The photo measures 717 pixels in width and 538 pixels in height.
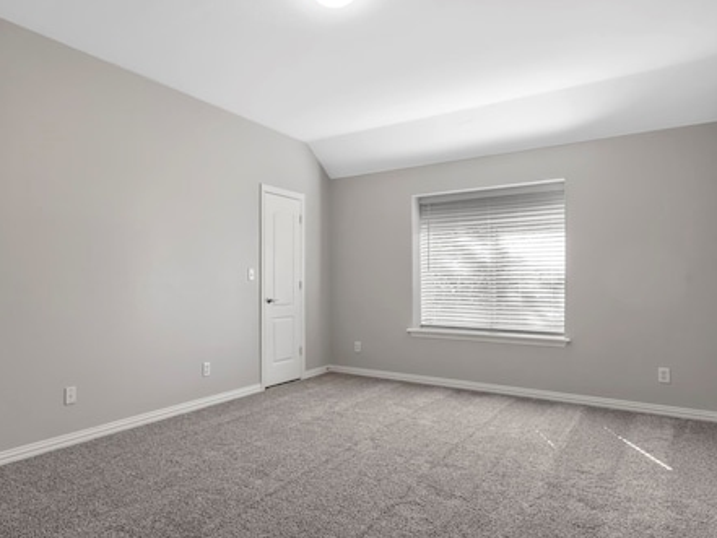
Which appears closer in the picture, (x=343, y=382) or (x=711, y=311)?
(x=711, y=311)

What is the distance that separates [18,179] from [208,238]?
5.67 ft

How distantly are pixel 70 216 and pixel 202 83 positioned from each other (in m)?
1.58

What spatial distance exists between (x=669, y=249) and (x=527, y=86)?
1.83 meters

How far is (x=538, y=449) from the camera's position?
3.58m

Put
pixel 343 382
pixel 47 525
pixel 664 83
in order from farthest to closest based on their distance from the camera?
1. pixel 343 382
2. pixel 664 83
3. pixel 47 525

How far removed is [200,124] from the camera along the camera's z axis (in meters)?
4.51

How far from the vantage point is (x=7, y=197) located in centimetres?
302

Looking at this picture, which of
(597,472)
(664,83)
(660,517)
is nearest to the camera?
(660,517)

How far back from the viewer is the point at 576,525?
248 cm

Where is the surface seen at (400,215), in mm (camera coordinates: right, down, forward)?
(458, -611, 5907)

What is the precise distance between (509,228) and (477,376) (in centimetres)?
157

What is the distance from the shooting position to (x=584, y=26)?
3.42 m

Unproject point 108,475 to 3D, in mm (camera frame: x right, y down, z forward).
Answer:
(-1493, 1231, 2834)

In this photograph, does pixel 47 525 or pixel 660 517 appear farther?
pixel 660 517

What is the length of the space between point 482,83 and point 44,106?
10.9 feet

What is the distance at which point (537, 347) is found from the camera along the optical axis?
5.14m

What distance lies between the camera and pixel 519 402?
16.1 ft

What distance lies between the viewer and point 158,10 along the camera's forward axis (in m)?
3.02

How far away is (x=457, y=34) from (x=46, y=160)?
2890 mm

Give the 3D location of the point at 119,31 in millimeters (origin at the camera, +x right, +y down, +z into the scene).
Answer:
(-1603, -1587, 3256)

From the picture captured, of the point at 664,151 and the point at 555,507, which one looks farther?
the point at 664,151

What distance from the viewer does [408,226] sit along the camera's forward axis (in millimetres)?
5859
